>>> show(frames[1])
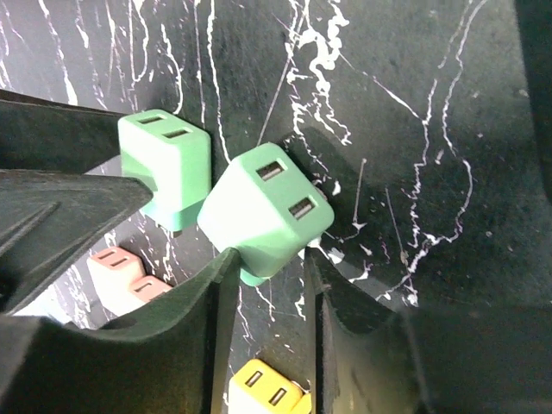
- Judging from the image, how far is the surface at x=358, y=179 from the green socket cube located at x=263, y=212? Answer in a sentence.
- The distance of the surface at x=358, y=179 from the green socket cube located at x=263, y=212 is about 1.4 inches.
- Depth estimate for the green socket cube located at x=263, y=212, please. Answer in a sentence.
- The green socket cube located at x=263, y=212 sits 5.2 inches from the camera.
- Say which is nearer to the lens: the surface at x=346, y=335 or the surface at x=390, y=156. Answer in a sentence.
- Between the surface at x=346, y=335 and the surface at x=390, y=156, the one more in the foreground is the surface at x=346, y=335.
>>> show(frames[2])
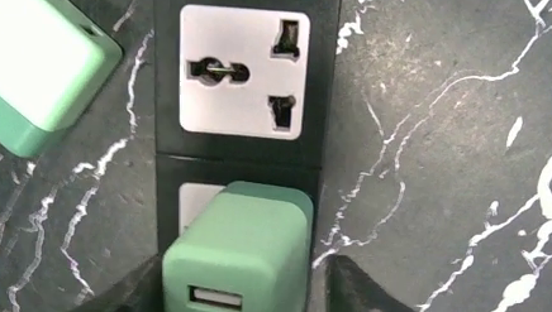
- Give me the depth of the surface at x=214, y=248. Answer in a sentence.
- In camera coordinates, the surface at x=214, y=248 has a depth of 4.6 inches.
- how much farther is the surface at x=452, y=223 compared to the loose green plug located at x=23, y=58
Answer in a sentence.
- The depth offset of the surface at x=452, y=223 relative to the loose green plug located at x=23, y=58 is 1.2 inches.
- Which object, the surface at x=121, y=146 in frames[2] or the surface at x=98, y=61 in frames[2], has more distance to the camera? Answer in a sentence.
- Ranking the surface at x=121, y=146 in frames[2] and the surface at x=98, y=61 in frames[2] by depth, the farther comes out as the surface at x=121, y=146 in frames[2].
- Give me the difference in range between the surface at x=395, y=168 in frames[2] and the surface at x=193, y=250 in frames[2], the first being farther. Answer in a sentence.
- Along the viewing axis, the surface at x=395, y=168 in frames[2] lies beyond the surface at x=193, y=250 in frames[2] by 3.1 inches.
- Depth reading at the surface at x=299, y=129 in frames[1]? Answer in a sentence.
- Judging by eye, the surface at x=299, y=129 in frames[1] is 5.5 inches from the camera.
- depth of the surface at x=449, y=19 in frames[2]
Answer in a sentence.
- The distance from the camera to the surface at x=449, y=19 in frames[2] is 7.3 inches.
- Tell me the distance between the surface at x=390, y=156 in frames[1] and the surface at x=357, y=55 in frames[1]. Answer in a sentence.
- A straight line from the surface at x=390, y=156 in frames[1] to the surface at x=357, y=55 in frames[1] would be 1.3 inches long.
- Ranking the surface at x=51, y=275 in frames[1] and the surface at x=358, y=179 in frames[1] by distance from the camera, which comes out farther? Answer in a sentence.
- Between the surface at x=51, y=275 in frames[1] and the surface at x=358, y=179 in frames[1], the one lying at greater depth is the surface at x=51, y=275 in frames[1].
